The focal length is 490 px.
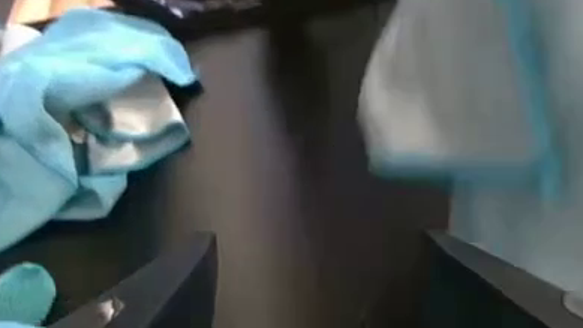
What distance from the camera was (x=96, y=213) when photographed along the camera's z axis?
1.244 ft

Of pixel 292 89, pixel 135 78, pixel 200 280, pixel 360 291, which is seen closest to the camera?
pixel 200 280

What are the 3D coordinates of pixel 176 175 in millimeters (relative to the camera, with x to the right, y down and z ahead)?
(-100, 10, 419)

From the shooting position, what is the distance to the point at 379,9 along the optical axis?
56.1 centimetres

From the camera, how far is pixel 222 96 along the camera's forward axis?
0.485 metres

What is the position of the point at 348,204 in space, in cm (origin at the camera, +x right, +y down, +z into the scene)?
(4.4, 3.1, 37.7)

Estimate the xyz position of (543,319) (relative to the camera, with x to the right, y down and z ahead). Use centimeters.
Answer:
(3.4, 2.1, 6.6)

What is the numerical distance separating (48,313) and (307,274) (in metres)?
0.186

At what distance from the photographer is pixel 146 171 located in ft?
1.398

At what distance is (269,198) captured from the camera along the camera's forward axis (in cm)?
39.0

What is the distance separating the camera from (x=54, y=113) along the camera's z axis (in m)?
0.352

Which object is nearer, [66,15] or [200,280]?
[200,280]

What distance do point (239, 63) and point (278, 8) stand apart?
0.300ft

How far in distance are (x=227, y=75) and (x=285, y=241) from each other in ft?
0.717

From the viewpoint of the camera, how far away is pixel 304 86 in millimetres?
481

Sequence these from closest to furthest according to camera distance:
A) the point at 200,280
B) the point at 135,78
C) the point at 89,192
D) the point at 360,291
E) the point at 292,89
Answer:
1. the point at 200,280
2. the point at 360,291
3. the point at 89,192
4. the point at 135,78
5. the point at 292,89

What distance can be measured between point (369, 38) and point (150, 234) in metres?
0.307

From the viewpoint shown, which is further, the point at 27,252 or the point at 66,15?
the point at 66,15

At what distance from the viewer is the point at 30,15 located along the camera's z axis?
1.988 ft

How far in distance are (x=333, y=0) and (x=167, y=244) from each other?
0.350m

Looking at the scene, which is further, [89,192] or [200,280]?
[89,192]

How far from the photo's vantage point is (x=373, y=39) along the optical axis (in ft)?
1.708

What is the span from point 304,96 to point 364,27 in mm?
128
